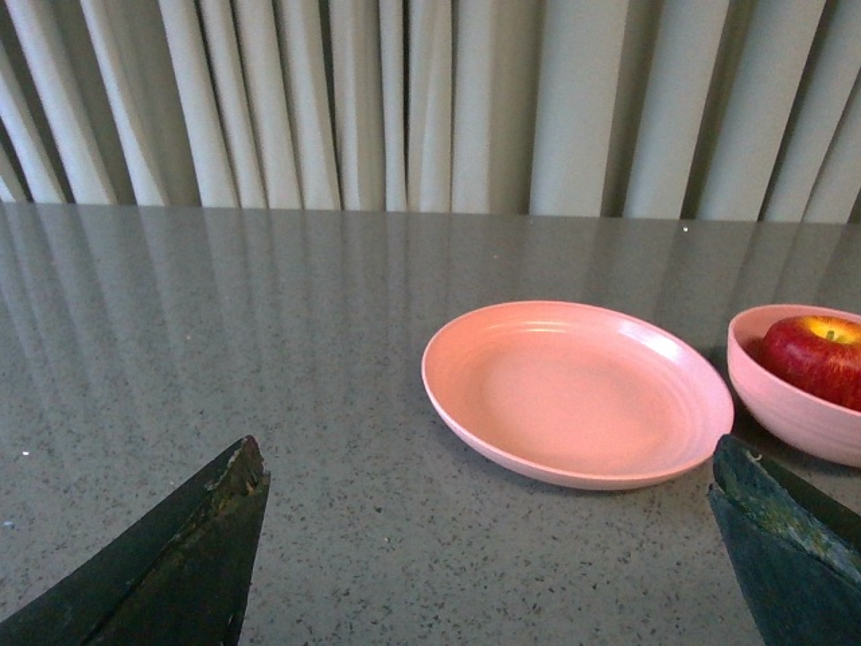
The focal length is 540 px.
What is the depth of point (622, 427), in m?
0.337
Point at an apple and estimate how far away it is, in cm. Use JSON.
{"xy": [821, 355], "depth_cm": 31.3}
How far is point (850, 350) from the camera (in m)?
0.313
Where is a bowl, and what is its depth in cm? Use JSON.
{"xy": [787, 405], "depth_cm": 29.1}
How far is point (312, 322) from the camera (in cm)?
45.7
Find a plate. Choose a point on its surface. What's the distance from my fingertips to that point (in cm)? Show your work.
Where the fingertips would meet: pixel (477, 444), depth ≈ 10.2 cm
Plate: pixel (579, 390), depth ≈ 37.1 cm
Forward = object depth - fingertip depth = 37.1 - 10.2 = 26.9 cm
Right of the fingertips ≈ 9.4 cm
Down from the fingertips ≈ 2.0 cm
Total distance = √(forward² + right² + down²) = √(26.9² + 9.4² + 2.0²) = 28.6 cm
